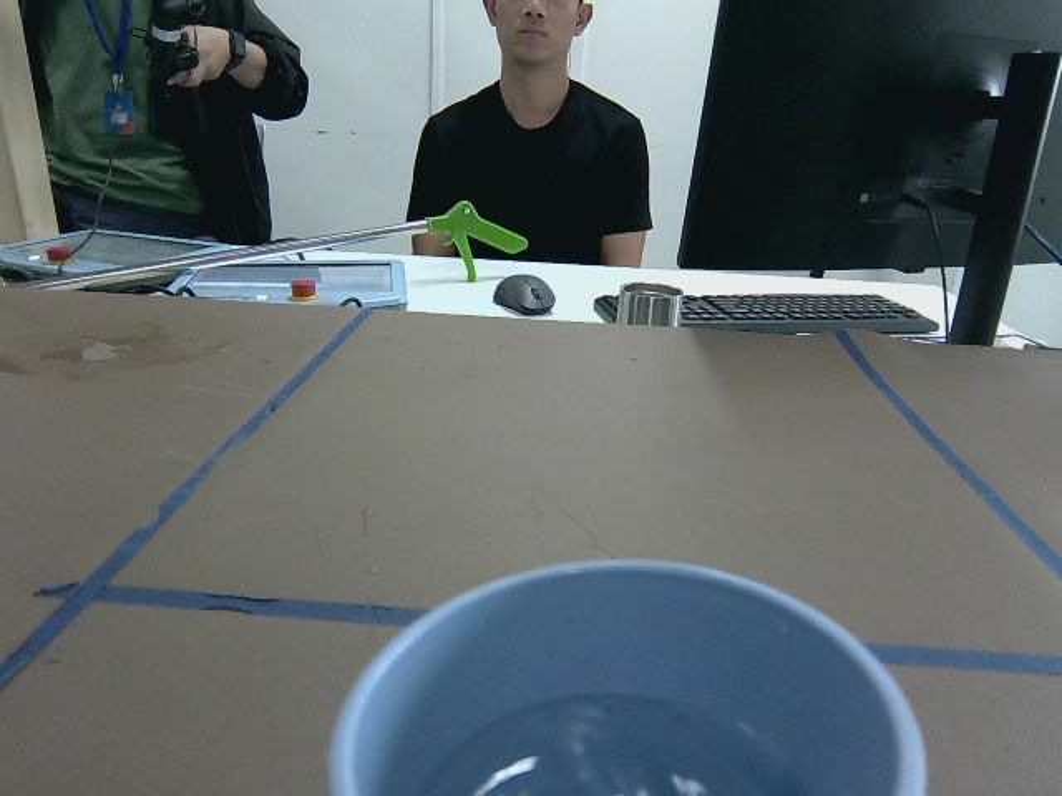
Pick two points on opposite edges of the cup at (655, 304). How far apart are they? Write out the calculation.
Actual span ≈ 5.6 cm
Endpoints: (617, 302), (680, 306)
Span in pixels = √((680 - 617)² + (306 - 302)²) = 63 px
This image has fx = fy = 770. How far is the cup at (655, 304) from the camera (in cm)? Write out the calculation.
Depth = focal length × actual span / span in pixels = 770 × 5.6 / 63 = 68.4 cm
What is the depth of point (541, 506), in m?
0.37
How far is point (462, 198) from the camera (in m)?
1.48
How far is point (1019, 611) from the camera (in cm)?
31.0
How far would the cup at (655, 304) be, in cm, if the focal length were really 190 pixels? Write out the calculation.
Depth = focal length × actual span / span in pixels = 190 × 5.6 / 63 = 16.9 cm
